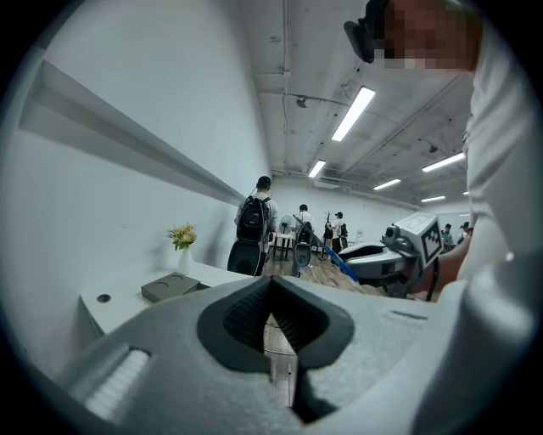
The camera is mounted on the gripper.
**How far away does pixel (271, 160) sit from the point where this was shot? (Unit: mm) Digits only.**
4036

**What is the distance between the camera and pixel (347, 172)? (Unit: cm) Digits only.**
427.5

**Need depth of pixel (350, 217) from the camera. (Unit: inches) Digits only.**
189.5

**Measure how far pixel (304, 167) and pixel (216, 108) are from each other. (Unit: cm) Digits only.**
420.9

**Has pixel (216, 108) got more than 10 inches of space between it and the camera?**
Yes.

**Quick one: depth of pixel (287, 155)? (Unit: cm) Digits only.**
383.7

